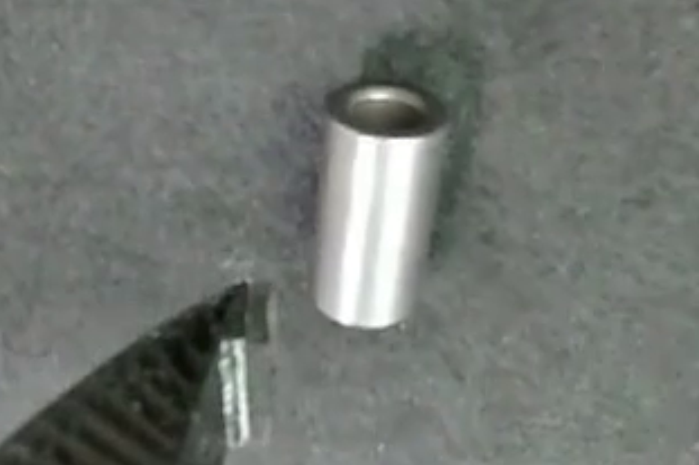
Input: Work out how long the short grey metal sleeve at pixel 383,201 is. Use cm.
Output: about 3.8cm
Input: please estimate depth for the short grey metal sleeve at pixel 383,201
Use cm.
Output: about 14.3cm
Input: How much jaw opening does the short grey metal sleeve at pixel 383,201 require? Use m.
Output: about 0.018m
